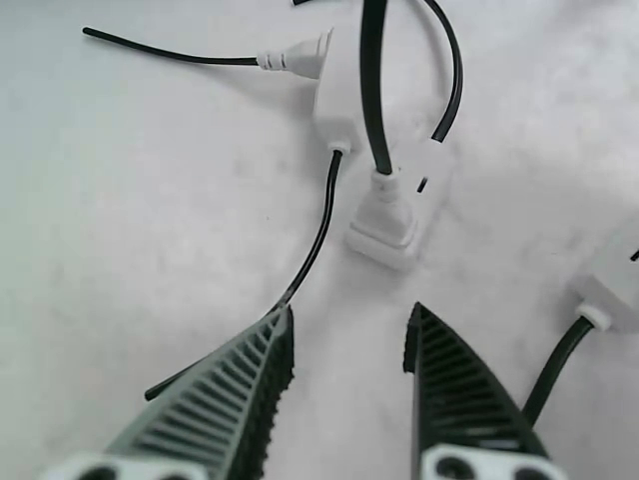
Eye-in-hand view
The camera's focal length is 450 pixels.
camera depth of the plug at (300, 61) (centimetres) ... 21.8
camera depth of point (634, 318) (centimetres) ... 15.9
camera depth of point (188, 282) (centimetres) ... 21.1
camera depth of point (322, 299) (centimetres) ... 19.7
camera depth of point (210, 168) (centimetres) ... 23.1
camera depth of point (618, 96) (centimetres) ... 20.0
